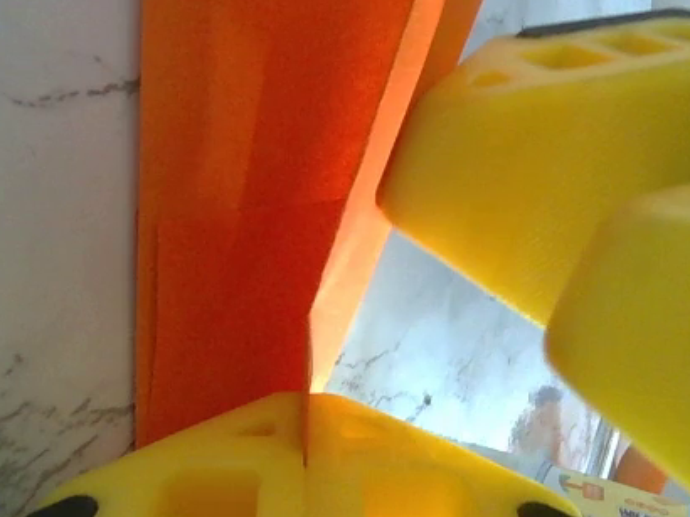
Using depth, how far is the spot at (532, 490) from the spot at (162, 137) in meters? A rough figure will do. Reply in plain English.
0.05 metres
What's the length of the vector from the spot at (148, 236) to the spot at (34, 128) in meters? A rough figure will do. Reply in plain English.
About 0.02 metres.
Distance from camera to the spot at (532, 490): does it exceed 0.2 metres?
No
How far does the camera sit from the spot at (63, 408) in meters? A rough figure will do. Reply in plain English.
Roughly 0.07 metres from the viewpoint.
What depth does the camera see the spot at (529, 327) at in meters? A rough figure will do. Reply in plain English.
It's about 0.26 metres away.
